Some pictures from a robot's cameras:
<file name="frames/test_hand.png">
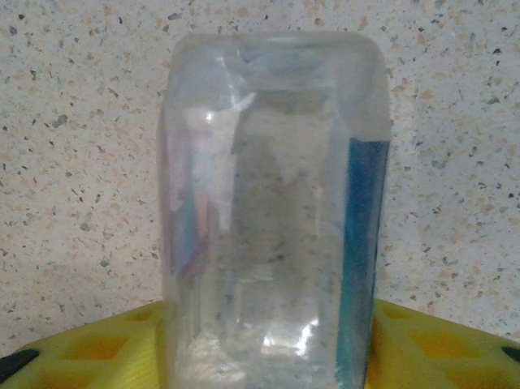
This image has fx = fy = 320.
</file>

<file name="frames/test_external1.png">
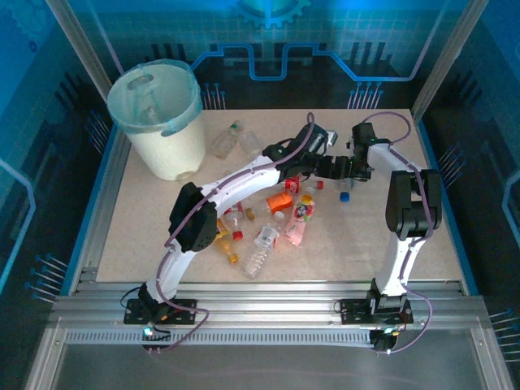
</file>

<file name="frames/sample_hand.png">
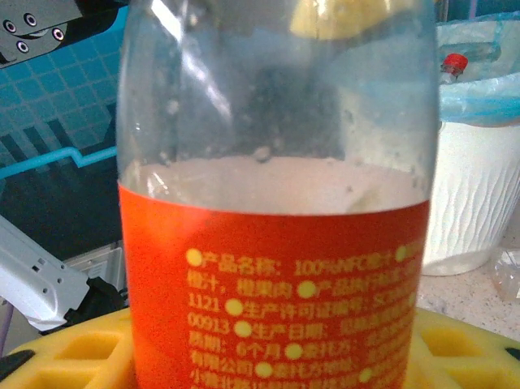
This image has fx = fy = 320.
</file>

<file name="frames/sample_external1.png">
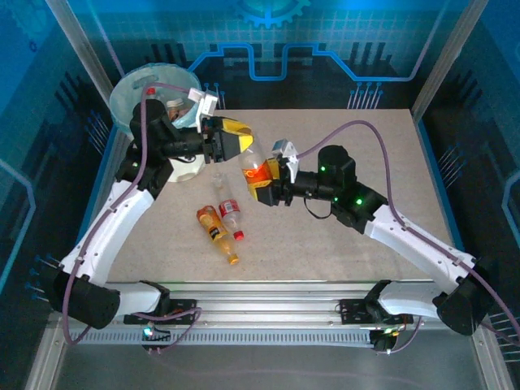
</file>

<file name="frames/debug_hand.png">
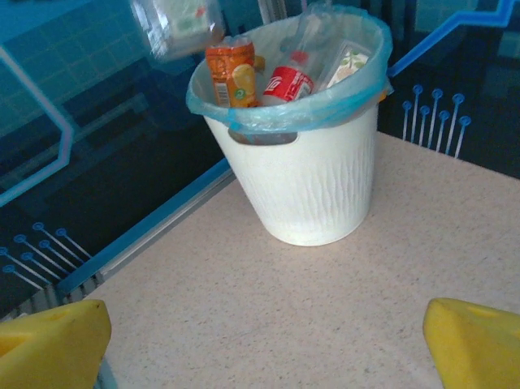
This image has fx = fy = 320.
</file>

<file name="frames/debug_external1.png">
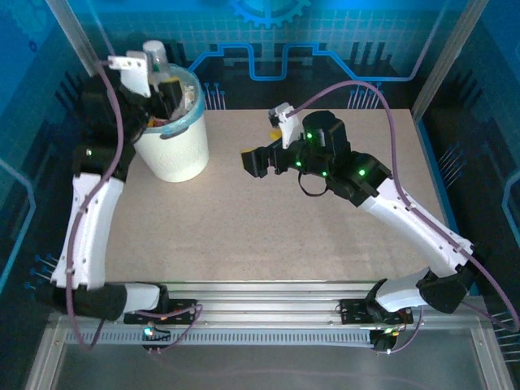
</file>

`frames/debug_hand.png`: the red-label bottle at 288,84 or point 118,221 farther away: Point 118,221
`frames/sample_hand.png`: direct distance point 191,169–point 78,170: 68 cm
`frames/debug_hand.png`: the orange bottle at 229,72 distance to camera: 41 cm
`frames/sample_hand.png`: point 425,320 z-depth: 7 cm
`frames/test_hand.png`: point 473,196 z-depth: 11 cm
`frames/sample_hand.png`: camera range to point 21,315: 59 cm
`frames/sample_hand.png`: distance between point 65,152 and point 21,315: 31 cm
